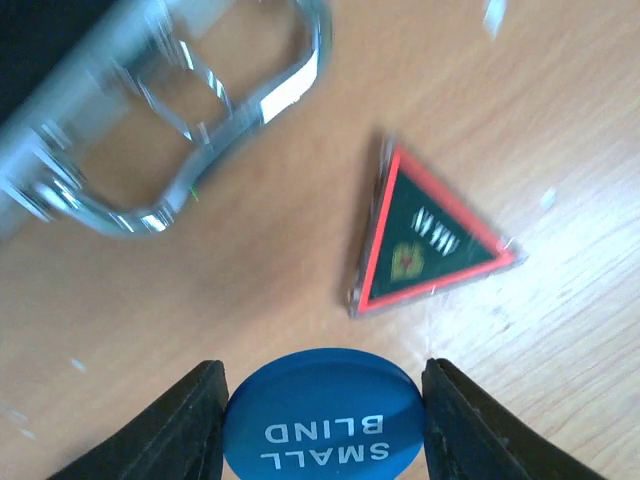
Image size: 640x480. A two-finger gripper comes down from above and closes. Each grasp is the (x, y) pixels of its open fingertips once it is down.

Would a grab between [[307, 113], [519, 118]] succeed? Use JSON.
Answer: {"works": false, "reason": "misses"}

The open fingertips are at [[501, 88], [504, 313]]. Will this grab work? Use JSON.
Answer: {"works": false, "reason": "slips"}

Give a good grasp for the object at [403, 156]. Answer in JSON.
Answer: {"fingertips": [[390, 107], [419, 328]]}

